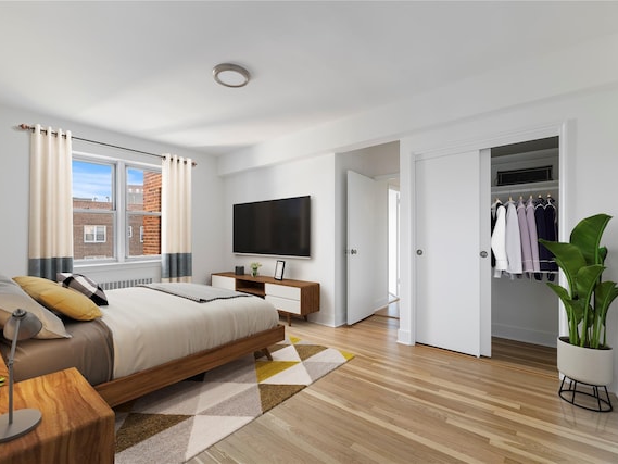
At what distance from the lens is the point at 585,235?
2.28 metres

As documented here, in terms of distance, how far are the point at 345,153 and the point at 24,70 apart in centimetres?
335

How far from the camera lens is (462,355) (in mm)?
3167

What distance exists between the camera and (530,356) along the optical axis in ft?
10.4

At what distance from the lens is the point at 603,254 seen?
227 centimetres

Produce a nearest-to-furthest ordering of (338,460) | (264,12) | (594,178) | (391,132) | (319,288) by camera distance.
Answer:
(338,460)
(264,12)
(594,178)
(391,132)
(319,288)

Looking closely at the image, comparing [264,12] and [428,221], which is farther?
[428,221]

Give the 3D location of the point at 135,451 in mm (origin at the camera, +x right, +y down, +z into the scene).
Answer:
(-936, 1177, 1685)

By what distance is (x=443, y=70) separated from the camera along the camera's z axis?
2.75m

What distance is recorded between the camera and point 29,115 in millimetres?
3492

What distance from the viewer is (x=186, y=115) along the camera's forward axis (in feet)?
11.9

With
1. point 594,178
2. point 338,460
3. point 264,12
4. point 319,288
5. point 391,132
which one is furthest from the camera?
point 319,288

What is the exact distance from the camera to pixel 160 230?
4.78 metres

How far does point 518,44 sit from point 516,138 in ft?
2.61

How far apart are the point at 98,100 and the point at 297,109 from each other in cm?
205

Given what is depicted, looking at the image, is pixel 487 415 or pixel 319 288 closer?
pixel 487 415

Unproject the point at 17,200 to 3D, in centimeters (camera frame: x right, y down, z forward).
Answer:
(-322, -35, 343)

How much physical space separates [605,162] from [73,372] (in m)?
3.57

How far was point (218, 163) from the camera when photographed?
541 centimetres

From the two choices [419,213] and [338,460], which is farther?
[419,213]

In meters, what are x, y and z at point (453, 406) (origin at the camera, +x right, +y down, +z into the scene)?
(0.99, 1.20, 2.23)

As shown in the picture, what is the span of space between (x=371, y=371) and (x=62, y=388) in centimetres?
231

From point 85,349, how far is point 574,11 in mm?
3630
